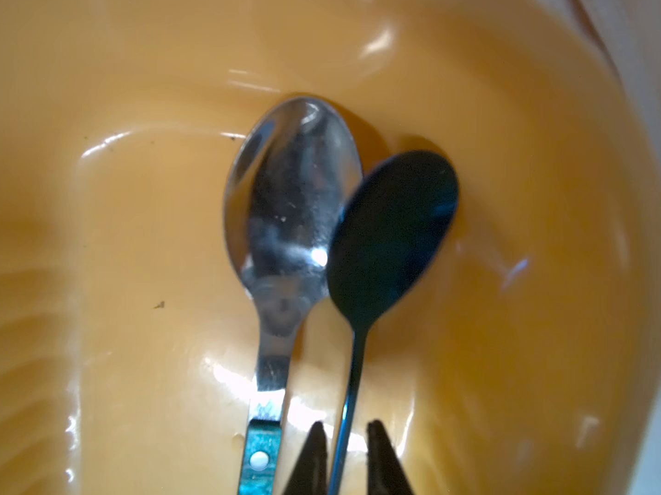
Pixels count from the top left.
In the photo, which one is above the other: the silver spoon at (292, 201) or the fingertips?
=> the silver spoon at (292, 201)
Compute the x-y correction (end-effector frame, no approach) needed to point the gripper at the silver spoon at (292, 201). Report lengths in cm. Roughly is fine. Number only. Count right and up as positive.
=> -1, 6
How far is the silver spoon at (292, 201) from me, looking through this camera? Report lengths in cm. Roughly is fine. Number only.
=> 8
